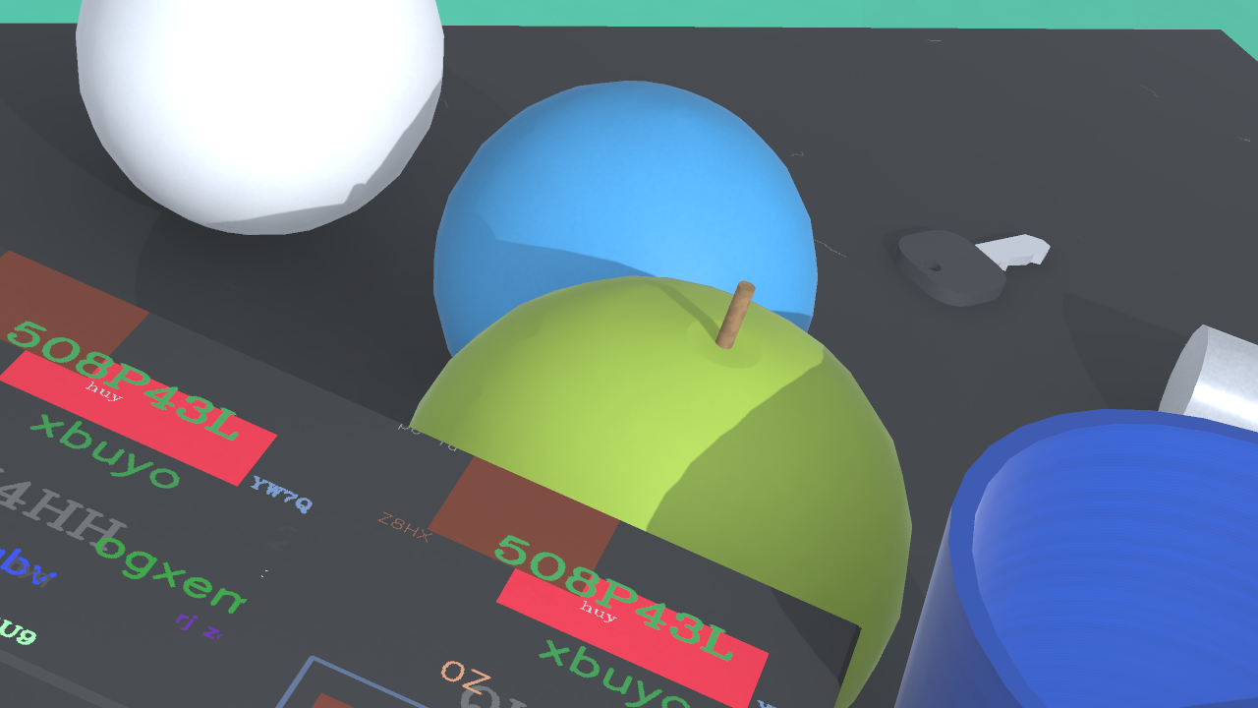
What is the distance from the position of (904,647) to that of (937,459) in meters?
0.06

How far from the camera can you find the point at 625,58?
57.1cm

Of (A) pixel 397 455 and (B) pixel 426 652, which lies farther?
(A) pixel 397 455

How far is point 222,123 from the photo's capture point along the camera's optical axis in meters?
0.43

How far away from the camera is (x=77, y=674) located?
262 millimetres

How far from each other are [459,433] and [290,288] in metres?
0.12

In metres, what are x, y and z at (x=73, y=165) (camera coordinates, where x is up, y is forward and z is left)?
(0.036, 0.468, 0.105)

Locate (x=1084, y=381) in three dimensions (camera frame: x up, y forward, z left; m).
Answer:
(-0.006, 0.517, -0.095)

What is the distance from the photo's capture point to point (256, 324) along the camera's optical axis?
445 millimetres

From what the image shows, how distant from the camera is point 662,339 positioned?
34.9cm

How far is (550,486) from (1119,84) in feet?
1.14

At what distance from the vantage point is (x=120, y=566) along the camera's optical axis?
0.28 m

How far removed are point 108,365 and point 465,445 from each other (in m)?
0.06

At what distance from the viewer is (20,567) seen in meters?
0.27

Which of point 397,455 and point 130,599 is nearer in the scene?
point 130,599

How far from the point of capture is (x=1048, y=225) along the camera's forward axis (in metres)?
0.57

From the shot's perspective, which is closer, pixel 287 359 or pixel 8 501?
pixel 8 501
